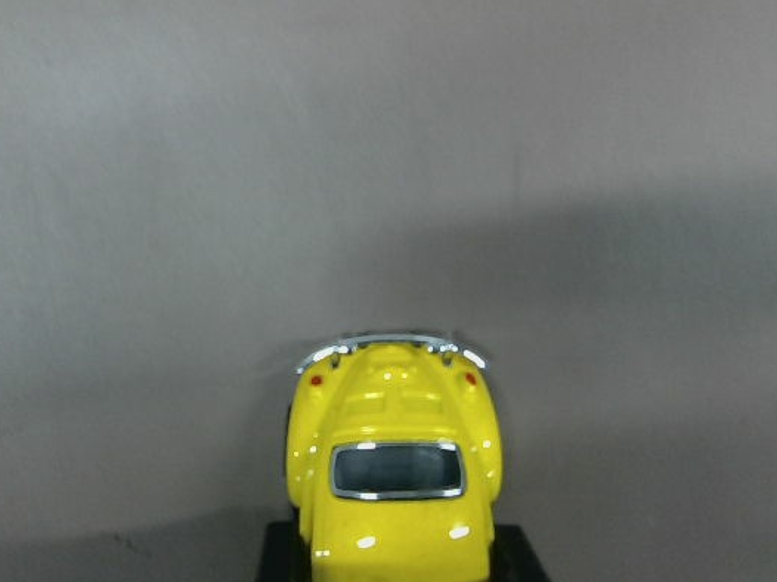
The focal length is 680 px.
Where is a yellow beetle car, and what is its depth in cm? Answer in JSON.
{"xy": [392, 436], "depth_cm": 13.7}
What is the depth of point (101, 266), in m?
0.16
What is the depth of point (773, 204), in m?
0.15
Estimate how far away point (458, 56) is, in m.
0.15
